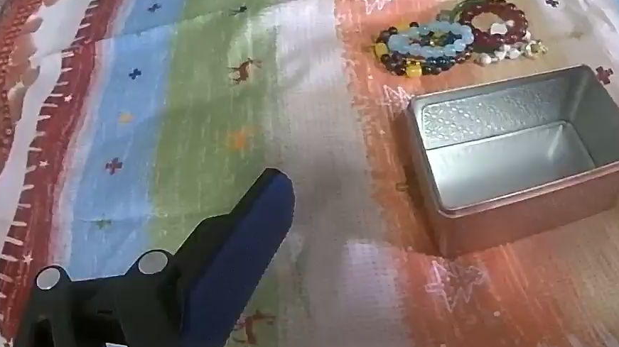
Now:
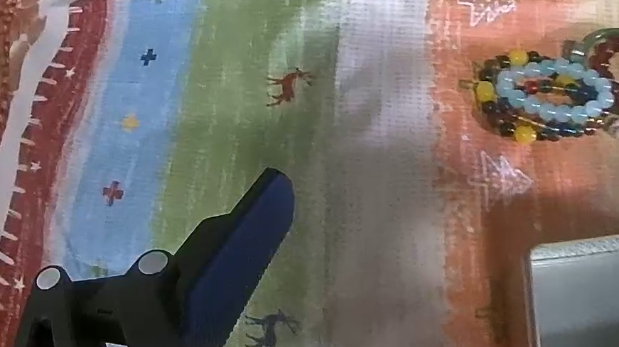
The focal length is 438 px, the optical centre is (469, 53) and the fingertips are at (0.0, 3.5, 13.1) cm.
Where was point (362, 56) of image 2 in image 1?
[293, 43]
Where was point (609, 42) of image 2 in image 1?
[469, 7]
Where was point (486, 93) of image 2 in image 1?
[382, 50]
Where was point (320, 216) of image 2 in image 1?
[273, 142]
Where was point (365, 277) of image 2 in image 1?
[309, 173]
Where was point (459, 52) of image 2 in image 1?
[360, 31]
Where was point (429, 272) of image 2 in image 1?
[356, 162]
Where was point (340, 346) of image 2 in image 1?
[296, 225]
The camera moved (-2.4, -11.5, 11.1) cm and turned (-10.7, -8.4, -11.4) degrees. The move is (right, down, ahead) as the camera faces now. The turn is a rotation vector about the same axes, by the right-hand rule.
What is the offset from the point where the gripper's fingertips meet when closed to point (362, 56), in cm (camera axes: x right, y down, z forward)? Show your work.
Match in image 1: (293, 43)
Lens distortion: small
With the camera's turn undone = (293, 43) rotated by (10.7, 8.4, 11.4) degrees = (373, -65)
Parallax in y = -65 − 56 = -121 px
Pixels from centre = -65 − 53 = -118 px
Depth = (focal length × move down − pixels from centre × move ahead) ÷ parallax = (438 × (-11.5) − (-118) × 11.1) ÷ (-121) = (-5037 − (-1309.8)) ÷ (-121) = -3727.2 ÷ (-121) = 30.8 cm
Right of the camera ≈ -7.7 cm
Down from the camera ≈ 0.2 cm
Offset = (right, down, depth) − fingertips = (-7.7, 0.2, 30.8) − (0.0, 3.5, 13.1) = (-7.7, -3.3, 17.7) cm
Between the fingers? no
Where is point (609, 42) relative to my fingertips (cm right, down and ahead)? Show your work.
Match in image 1: (469, 7)
Lens distortion: small
With the camera's turn undone = (469, 7) rotated by (10.7, 8.4, 11.4) degrees = (553, -72)
Parallax in y = -72 − 42 = -114 px
Pixels from centre = -72 − 53 = -125 px
Depth = (focal length × move down − pixels from centre × move ahead) ÷ parallax = (438 × (-11.5) − (-125) × 11.1) ÷ (-114) = (-5037 − (-1387.5)) ÷ (-114) = -3649.5 ÷ (-114) = 32.0 cm
Right of the camera ≈ 10.6 cm
Down from the camera ≈ -0.8 cm
Offset = (right, down, depth) − fingertips = (10.6, -0.8, 32.0) − (0.0, 3.5, 13.1) = (10.6, -4.3, 18.9) cm
Between the fingers? no
